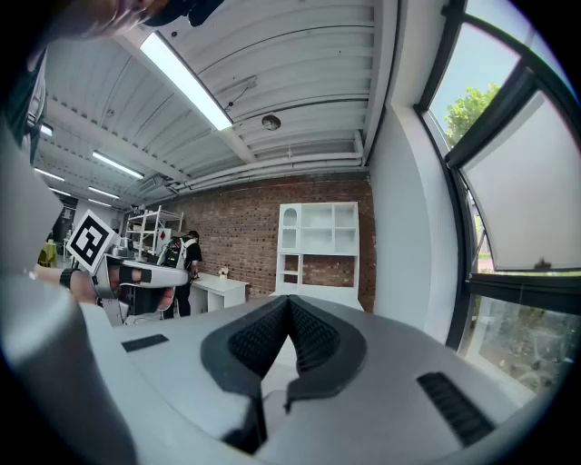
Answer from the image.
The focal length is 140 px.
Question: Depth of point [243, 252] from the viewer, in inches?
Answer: 86.3

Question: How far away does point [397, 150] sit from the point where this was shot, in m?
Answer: 0.954

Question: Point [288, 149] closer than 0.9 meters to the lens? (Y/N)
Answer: N.

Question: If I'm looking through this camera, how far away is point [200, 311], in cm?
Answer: 175.7

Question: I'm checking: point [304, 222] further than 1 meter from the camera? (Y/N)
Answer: Y.

